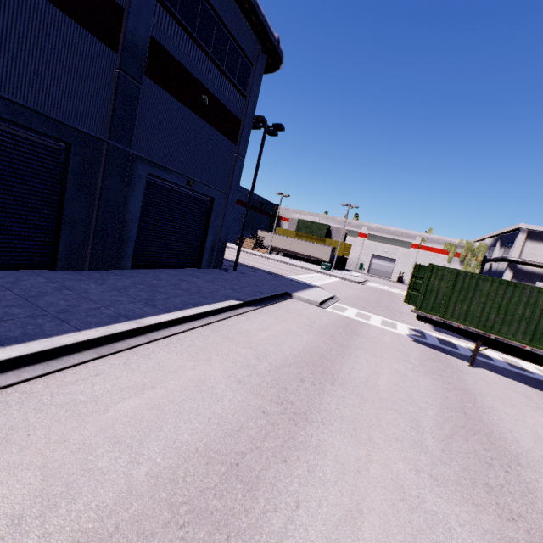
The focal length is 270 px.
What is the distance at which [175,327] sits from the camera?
7.63 m

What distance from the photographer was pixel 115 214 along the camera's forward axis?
1094 centimetres

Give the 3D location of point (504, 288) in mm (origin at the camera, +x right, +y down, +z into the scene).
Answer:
(8759, 654, 10211)

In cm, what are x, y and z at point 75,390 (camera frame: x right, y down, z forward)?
(-320, 194, 443)

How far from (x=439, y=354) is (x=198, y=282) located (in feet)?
36.6

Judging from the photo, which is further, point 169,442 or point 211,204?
point 211,204

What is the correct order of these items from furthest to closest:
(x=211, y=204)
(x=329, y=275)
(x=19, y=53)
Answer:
(x=329, y=275) > (x=211, y=204) > (x=19, y=53)

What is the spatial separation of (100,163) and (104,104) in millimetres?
2020

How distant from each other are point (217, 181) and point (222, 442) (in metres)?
14.8

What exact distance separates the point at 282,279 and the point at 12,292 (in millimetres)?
15489

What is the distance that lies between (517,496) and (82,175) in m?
13.9

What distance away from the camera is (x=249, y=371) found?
6.37m

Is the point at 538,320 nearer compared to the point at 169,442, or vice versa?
the point at 169,442

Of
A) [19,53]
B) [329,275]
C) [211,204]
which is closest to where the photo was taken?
[19,53]

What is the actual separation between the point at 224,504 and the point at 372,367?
20.8ft

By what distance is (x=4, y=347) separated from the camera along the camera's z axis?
467 cm

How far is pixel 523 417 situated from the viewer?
736 cm

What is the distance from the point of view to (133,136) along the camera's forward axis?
10.8m

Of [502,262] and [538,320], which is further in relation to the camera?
[502,262]

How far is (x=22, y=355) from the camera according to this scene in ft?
15.0

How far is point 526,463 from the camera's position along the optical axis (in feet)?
17.6

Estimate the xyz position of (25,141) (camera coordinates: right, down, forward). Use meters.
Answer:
(-7.56, -3.99, 8.33)

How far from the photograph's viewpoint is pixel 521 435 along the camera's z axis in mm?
6391
